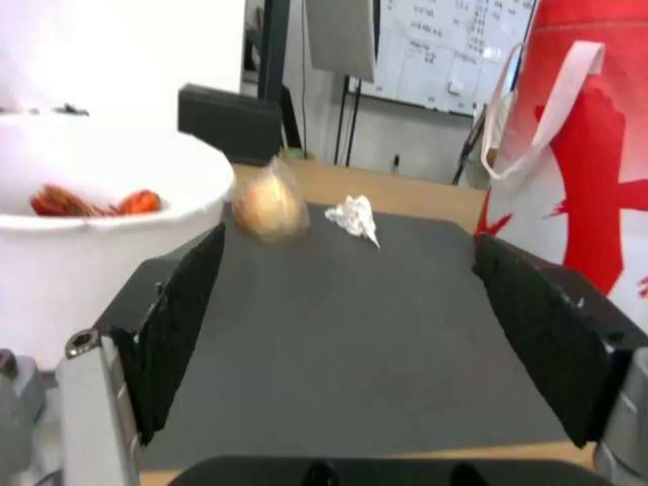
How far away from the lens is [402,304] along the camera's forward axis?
1.230 feet

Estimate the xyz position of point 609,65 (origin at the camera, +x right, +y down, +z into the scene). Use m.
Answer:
(0.290, -0.137, 0.330)

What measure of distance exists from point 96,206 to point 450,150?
382.1 centimetres

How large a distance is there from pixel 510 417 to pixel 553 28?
12.84 inches

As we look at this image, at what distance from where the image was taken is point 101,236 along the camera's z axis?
0.616 ft

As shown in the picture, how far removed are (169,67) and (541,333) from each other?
0.808 meters

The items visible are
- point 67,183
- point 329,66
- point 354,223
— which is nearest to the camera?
point 67,183

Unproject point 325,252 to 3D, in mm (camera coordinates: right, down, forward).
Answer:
(2, 8, 439)

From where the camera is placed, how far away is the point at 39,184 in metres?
0.315

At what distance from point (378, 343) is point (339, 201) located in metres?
0.338

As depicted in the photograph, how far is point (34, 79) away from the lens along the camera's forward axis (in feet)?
2.240

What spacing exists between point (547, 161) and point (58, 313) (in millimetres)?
486

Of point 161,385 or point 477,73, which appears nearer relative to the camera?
point 161,385

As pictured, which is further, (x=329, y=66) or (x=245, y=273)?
(x=329, y=66)

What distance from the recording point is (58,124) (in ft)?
1.076

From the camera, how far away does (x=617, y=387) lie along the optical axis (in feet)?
0.238

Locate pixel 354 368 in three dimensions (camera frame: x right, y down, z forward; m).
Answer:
(0.026, 0.080, 0.282)

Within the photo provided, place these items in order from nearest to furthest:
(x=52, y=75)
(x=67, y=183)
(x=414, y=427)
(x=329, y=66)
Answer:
(x=414, y=427), (x=67, y=183), (x=52, y=75), (x=329, y=66)

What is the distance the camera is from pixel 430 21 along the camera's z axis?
3007 mm

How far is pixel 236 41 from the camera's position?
0.726 meters

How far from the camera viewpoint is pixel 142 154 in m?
0.361

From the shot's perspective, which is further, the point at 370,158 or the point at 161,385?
the point at 370,158

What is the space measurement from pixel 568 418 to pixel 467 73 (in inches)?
146.44
